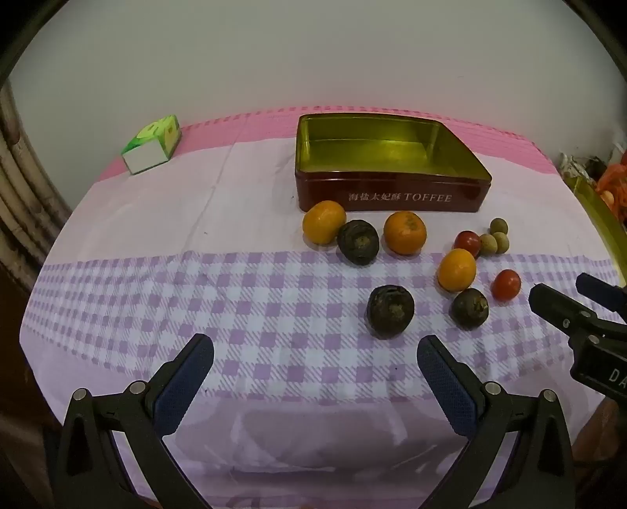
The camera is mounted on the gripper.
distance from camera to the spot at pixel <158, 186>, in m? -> 0.321 m
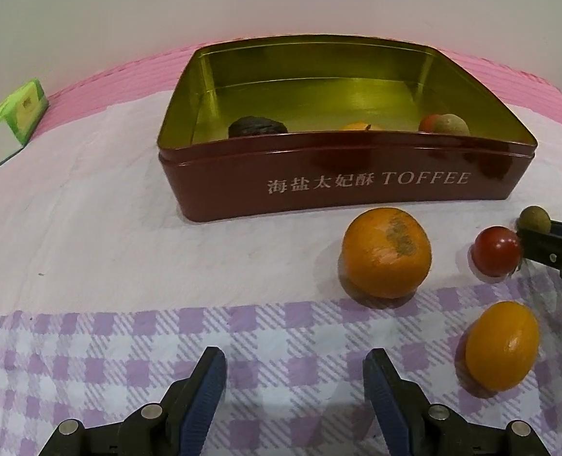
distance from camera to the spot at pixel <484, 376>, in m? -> 0.089 m
